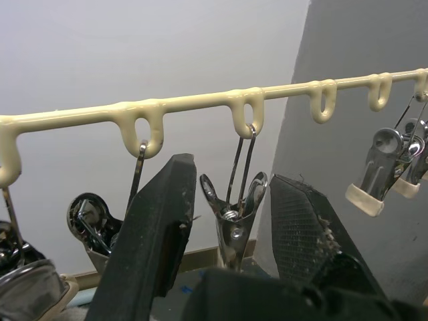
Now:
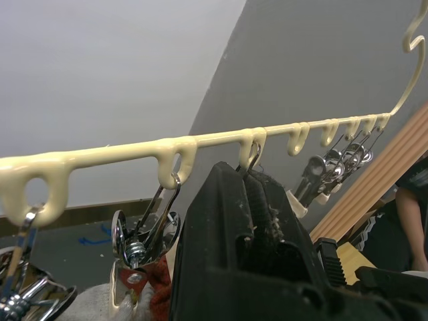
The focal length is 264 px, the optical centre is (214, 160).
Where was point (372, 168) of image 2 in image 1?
out of view
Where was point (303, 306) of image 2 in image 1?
on the gripper
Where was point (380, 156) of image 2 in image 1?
out of view
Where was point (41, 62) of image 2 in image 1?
hidden
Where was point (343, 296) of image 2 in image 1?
on the gripper
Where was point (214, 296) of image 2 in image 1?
on the gripper
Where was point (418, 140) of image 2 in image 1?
out of view
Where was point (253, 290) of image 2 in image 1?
on the gripper
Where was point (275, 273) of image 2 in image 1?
on the gripper
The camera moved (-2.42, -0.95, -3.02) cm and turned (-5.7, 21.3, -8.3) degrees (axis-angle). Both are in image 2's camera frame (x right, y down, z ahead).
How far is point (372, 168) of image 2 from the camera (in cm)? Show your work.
Match in image 1: out of view, so can't triangulate
Estimated depth ≈ 45.2 cm
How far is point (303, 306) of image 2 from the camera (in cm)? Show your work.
Match in image 1: it moves with the camera, so can't triangulate
Estimated depth ≈ 4.8 cm
